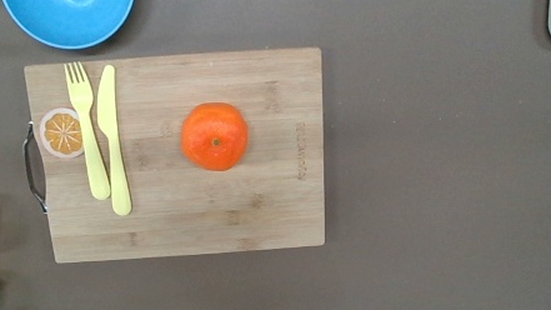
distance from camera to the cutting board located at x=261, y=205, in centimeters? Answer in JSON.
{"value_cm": 58.1}
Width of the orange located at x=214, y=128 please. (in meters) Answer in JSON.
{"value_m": 0.069}
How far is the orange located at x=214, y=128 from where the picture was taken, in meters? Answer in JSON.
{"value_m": 0.497}
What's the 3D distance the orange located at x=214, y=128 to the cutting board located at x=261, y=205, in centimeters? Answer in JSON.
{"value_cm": 13.3}
